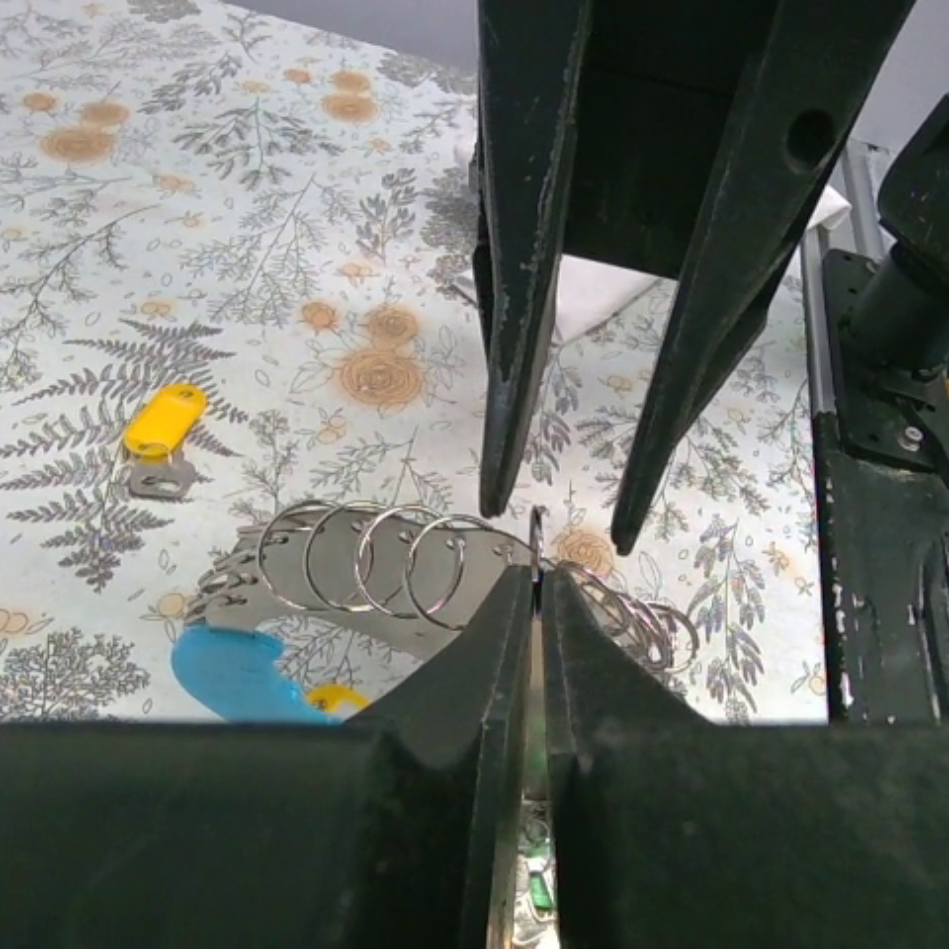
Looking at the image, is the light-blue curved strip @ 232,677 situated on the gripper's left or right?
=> left
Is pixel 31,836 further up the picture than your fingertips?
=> no
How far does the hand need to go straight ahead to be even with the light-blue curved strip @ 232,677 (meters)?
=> 0.044 metres
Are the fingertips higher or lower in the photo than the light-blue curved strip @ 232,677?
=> higher
